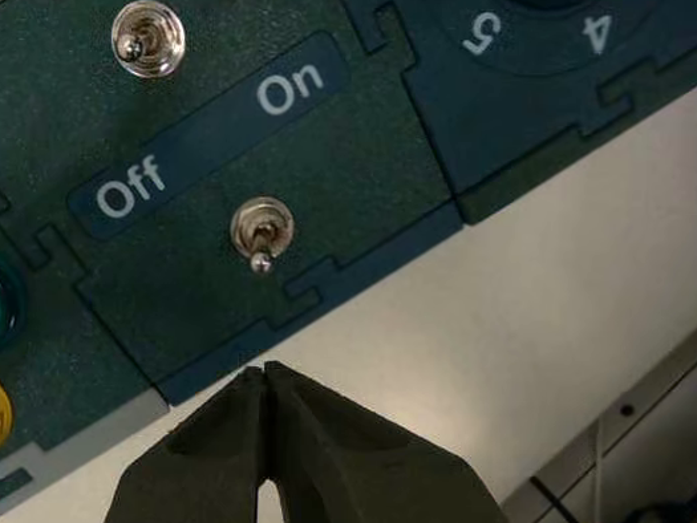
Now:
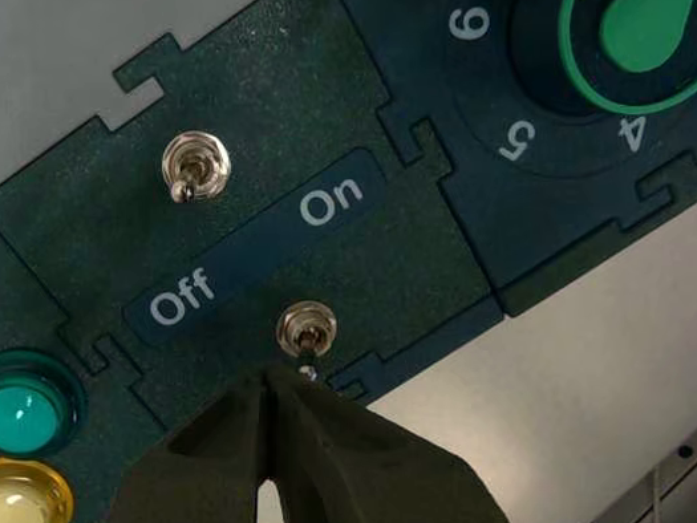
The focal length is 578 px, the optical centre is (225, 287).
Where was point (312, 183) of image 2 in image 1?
[271, 67]
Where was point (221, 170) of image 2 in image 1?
[174, 46]
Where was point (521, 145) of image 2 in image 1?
[486, 38]
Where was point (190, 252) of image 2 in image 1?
[141, 137]
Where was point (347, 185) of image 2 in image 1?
[307, 71]
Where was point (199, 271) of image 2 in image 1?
[150, 159]
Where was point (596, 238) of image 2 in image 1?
[557, 144]
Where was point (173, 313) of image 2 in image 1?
[121, 205]
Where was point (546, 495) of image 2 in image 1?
[497, 441]
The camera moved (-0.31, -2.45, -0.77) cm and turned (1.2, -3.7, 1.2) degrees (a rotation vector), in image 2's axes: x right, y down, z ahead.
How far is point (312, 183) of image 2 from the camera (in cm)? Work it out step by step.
Same point in image 1: (271, 67)
Lens distortion: small
Without the rotation = (271, 67) rotated by (-1.2, 3.7, -1.2) degrees = (304, 78)
Disparity in y = 78 − 183 = -105 px
Pixels from centre = 78 − 287 = -209 px
Depth = (focal length × move down − pixels from centre × move ahead) ÷ disparity = (578 × (-2.45) − (-209) × (-0.77)) ÷ (-105) = (-1416.1 − 160.93) ÷ (-105) = -1577.03 ÷ (-105) = 15.0 cm
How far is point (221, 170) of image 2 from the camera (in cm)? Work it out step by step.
Same point in image 1: (174, 46)
Lens distortion: small
Without the rotation = (174, 46) rotated by (-1.2, 3.7, -1.2) degrees = (207, 62)
Disparity in y = 62 − 170 = -108 px
Pixels from centre = 62 − 287 = -225 px
Depth = (focal length × move down − pixels from centre × move ahead) ÷ disparity = (578 × (-2.45) − (-225) × (-0.77)) ÷ (-108) = (-1416.1 − 173.25) ÷ (-108) = -1589.35 ÷ (-108) = 14.7 cm
